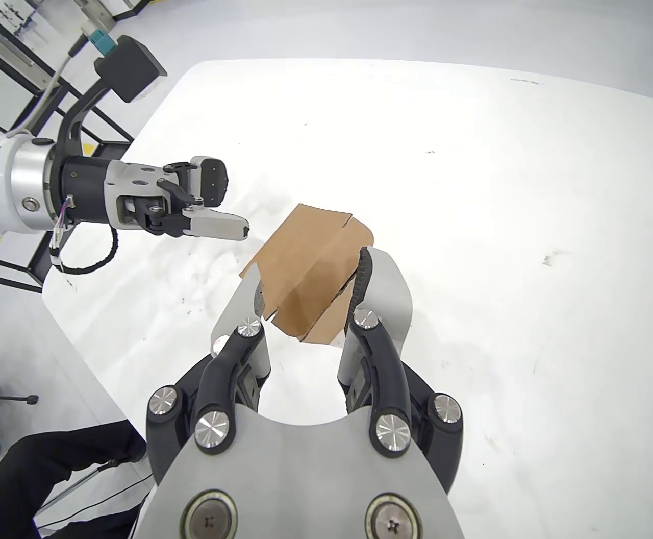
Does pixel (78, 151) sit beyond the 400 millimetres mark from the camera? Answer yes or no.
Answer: no
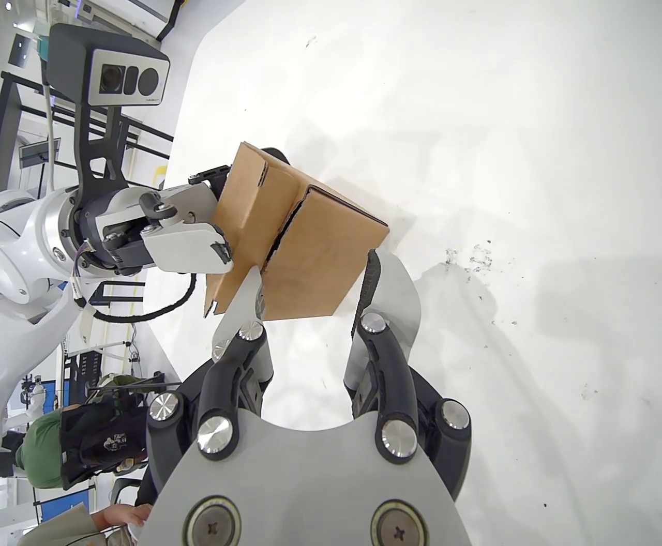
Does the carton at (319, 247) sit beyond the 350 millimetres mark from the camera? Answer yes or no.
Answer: no
